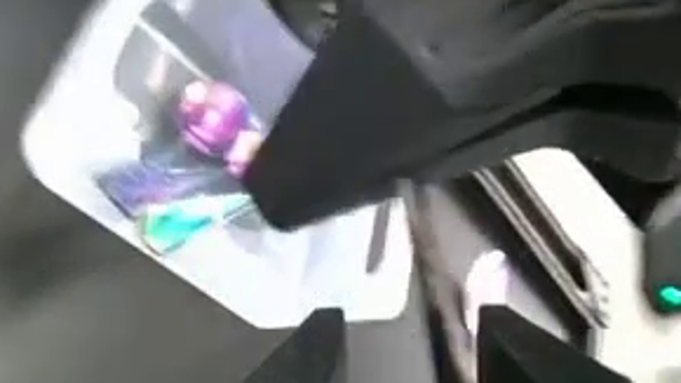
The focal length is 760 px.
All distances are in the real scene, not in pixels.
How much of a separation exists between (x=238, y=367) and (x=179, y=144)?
0.409 feet

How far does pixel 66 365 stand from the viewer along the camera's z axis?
331 mm

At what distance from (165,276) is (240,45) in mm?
142

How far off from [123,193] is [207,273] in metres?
0.127

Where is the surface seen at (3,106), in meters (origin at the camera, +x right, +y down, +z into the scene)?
(-0.153, -0.038, 0.345)

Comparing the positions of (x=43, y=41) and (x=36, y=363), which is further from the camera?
(x=43, y=41)

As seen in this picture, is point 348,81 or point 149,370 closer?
point 348,81

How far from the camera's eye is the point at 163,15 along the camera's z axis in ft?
1.412

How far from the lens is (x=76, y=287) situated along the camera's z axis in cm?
34.6

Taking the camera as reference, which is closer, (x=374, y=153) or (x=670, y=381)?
(x=374, y=153)

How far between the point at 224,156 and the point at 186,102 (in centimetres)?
3.5

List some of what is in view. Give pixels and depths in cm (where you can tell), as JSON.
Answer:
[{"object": "purple spoon", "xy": [210, 113], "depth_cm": 41.7}, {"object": "clear tray", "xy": [90, 132]}]

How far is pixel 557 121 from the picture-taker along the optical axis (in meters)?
0.132

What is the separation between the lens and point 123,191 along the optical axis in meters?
0.269

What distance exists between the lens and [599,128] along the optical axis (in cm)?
13.5

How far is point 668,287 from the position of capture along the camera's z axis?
3333 millimetres

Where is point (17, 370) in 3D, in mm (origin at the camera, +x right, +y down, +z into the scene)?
(-135, 74, 313)

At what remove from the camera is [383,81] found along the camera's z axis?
120 mm
